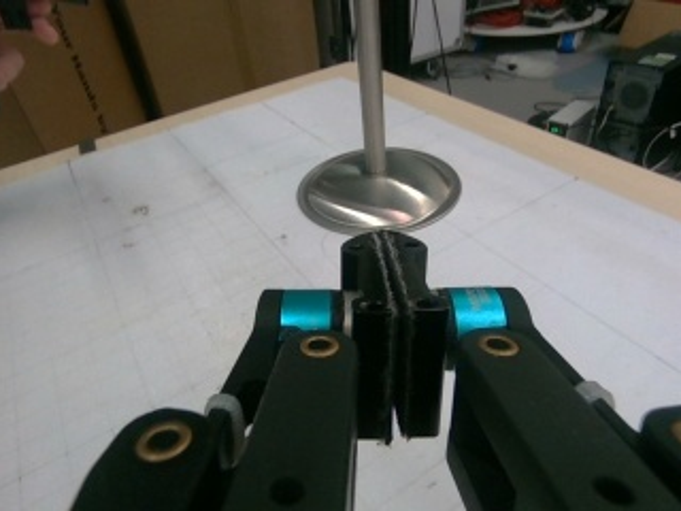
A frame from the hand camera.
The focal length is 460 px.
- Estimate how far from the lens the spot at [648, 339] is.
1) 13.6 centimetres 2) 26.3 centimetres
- 2
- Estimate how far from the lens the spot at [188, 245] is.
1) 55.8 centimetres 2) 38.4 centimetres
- 2
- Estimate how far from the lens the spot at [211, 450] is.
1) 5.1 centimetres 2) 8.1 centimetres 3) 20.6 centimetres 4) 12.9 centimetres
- 1
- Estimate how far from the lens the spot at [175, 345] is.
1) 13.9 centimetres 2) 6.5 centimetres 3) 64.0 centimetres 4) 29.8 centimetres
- 4
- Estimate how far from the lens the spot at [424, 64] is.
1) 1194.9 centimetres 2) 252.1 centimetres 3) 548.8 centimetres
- 2
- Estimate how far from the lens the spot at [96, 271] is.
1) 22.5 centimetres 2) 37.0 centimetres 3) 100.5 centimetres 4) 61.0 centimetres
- 2
